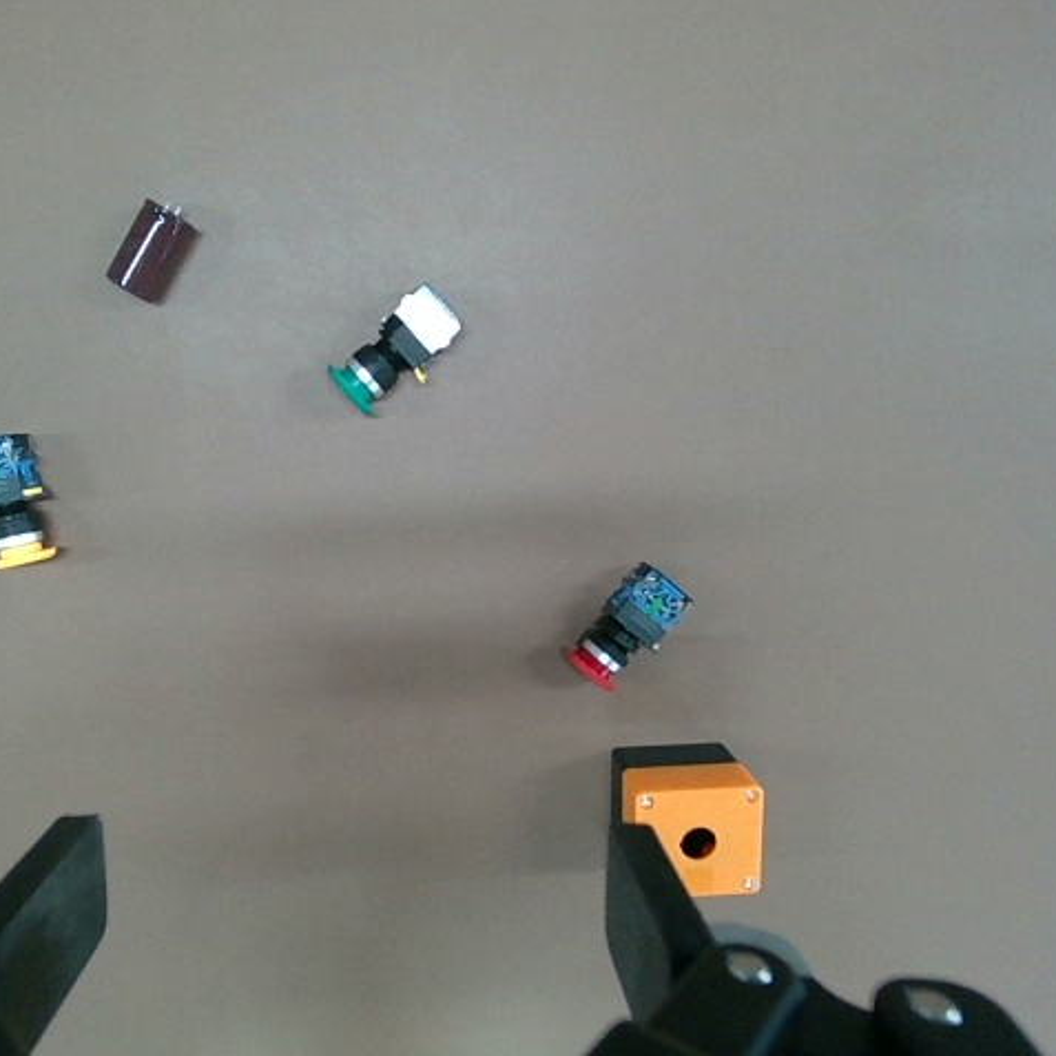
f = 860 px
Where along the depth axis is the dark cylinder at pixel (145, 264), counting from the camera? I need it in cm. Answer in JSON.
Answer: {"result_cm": 48.3}
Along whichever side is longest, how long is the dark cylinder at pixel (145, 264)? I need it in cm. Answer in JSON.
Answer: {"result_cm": 5.2}
